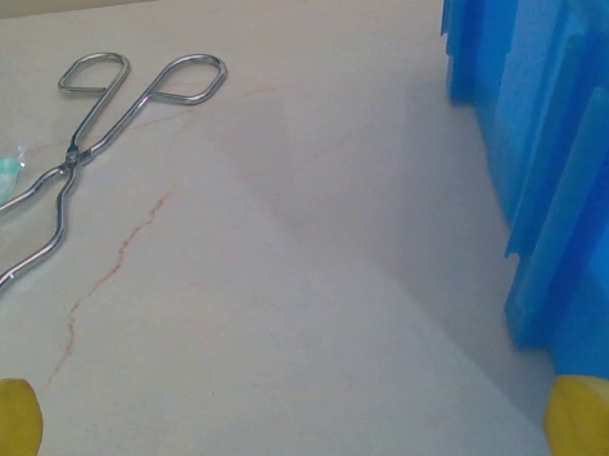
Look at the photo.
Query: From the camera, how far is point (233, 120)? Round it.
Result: 27 cm
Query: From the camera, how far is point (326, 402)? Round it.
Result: 16 cm
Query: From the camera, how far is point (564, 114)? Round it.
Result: 12 cm
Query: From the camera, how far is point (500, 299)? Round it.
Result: 18 cm
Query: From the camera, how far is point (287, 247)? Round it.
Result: 21 cm
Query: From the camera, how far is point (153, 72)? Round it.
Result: 31 cm
